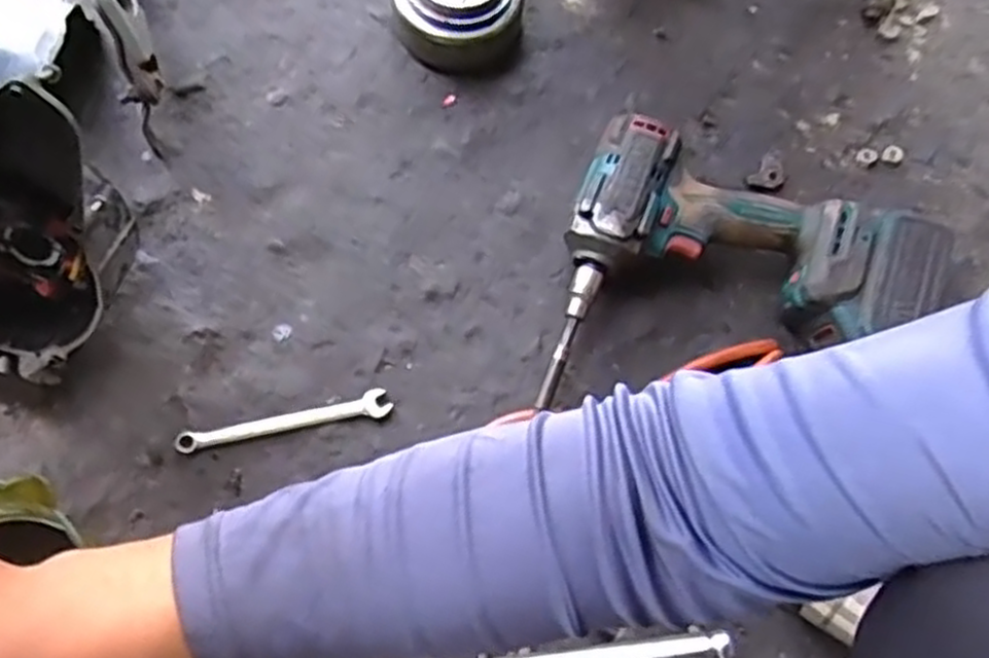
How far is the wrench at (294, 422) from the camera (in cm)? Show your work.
Edges: (174, 447), (394, 403)
Actual size parallel to the image plane ≈ 16.7 cm
Size in the image = √((394 - 174)² + (447 - 403)²) = 224 px
Focal length ≈ 790 px
Distance from the camera = focal length × actual size / size in the image = 790 × 16.7 / 224 = 58.9 cm
